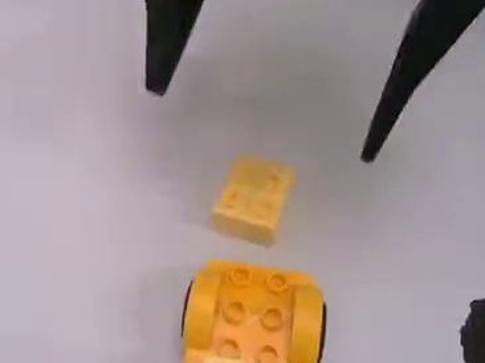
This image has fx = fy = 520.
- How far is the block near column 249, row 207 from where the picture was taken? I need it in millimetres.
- 256mm.
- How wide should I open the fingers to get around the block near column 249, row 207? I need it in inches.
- 1.2in.
